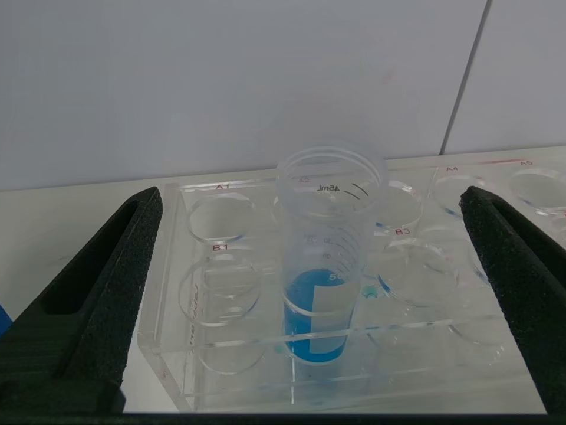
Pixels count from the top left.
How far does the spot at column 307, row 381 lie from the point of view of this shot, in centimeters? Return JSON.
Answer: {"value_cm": 19.7}
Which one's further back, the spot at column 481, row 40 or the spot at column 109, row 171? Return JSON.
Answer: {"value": "spot at column 109, row 171"}
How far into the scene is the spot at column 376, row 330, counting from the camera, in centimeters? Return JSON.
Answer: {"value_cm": 21.1}
